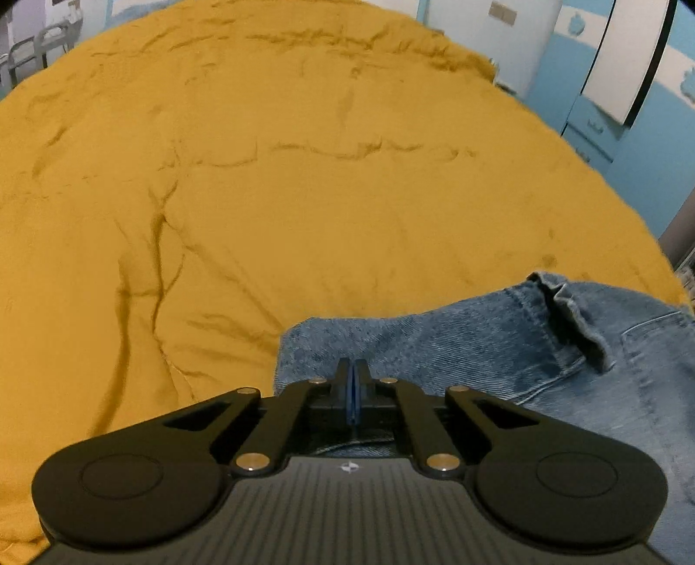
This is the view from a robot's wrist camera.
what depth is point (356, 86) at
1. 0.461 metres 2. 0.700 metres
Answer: 1.
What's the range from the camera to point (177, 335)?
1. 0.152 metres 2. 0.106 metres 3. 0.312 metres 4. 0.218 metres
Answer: 1.
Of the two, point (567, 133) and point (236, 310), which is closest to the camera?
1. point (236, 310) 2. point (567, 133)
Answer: 1.
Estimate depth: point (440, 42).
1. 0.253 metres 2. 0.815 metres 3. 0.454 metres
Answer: 2.
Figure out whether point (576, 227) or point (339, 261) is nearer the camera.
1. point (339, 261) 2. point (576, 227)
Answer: 1.
